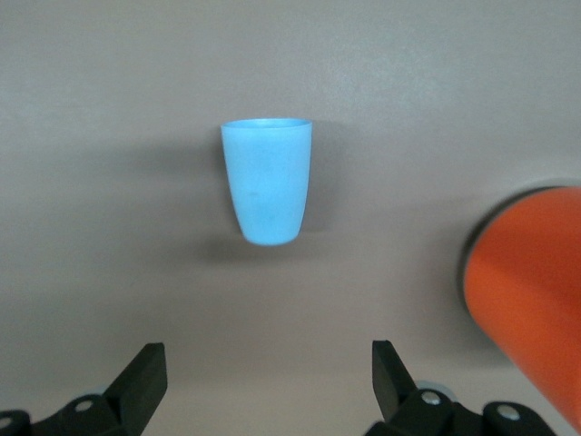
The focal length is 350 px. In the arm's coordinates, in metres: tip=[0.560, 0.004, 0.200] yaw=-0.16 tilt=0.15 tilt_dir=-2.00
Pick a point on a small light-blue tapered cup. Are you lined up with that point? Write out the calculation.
Small light-blue tapered cup: at (267, 150)
Where the gripper would land: (285, 242)
Offset right in the image ≈ -0.012 m
Offset up in the image ≈ 0.081 m
Image right, in the arm's axes = (cos(yaw), sin(yaw)) = (cos(-0.16), sin(-0.16)) = (0.987, -0.159)
Image up, in the arm's axes = (-sin(yaw), cos(yaw)) = (0.159, 0.987)
Move = offset right * image right + offset up * image up = -0.012 * (0.987, -0.159) + 0.081 * (0.159, 0.987) = (0.001, 0.082) m
Target = tip + move = (0.560, 0.004) + (0.001, 0.082) = (0.561, 0.086) m
Length of the move = sqrt(0.001^2 + 0.082^2) = 0.082 m
Lined up (within 0.02 m)? 0.082 >= 0.02, so no
